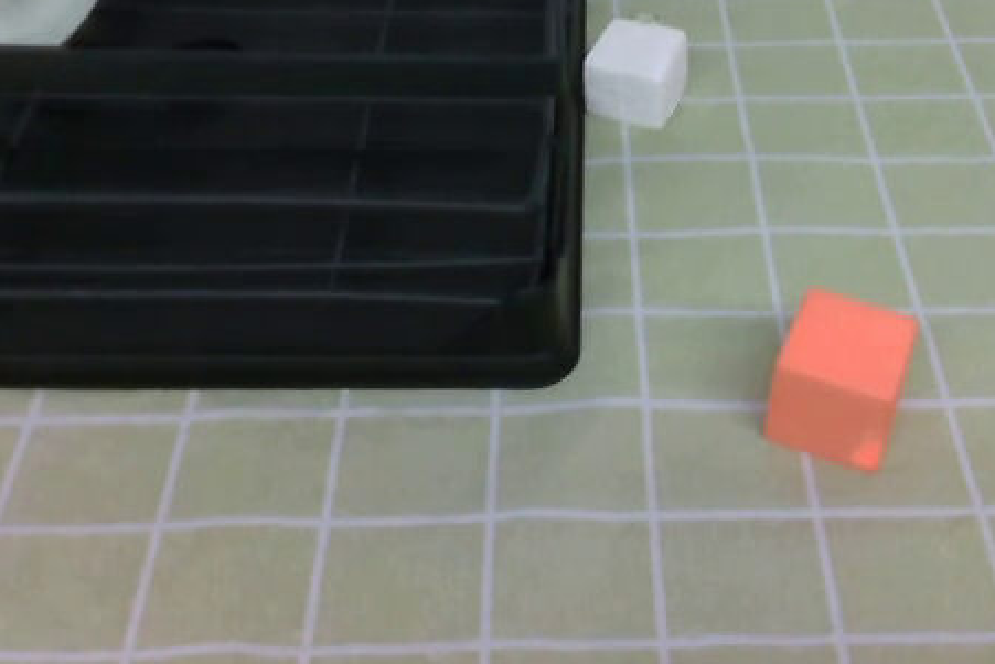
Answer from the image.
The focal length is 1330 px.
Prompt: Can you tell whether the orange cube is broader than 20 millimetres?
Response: yes

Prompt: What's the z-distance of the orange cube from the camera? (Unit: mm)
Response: about 420 millimetres

